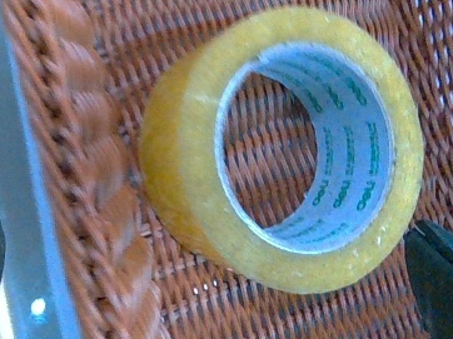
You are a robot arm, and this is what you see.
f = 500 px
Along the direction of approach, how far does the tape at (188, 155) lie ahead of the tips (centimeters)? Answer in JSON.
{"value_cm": 7.2}
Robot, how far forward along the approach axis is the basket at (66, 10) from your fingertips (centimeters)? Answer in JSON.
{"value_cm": 11.5}
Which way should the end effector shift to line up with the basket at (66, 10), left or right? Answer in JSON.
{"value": "left"}
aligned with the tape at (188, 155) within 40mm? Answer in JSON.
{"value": true}
